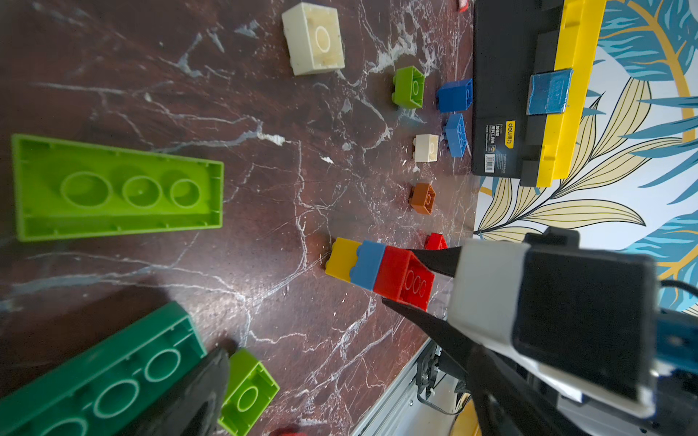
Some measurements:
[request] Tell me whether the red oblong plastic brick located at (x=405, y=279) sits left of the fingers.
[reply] No.
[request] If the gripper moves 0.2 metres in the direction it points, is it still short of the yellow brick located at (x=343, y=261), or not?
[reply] No.
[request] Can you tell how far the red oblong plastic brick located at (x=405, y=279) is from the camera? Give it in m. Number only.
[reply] 0.162
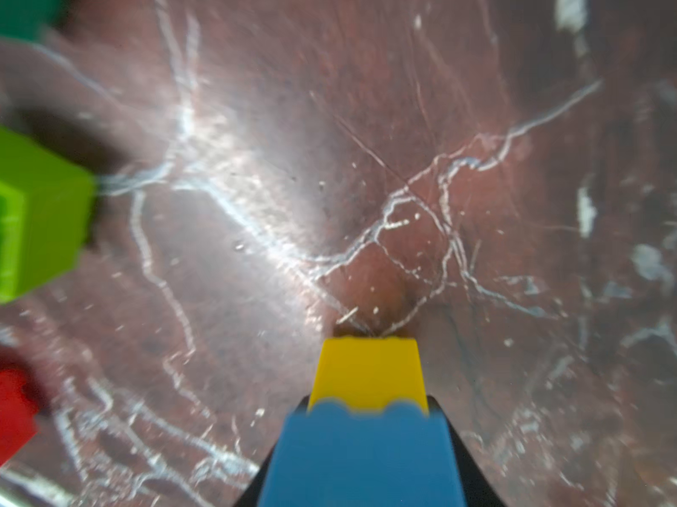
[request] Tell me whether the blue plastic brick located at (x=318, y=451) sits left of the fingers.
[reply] Yes.
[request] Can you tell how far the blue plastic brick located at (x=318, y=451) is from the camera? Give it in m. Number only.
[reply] 0.062
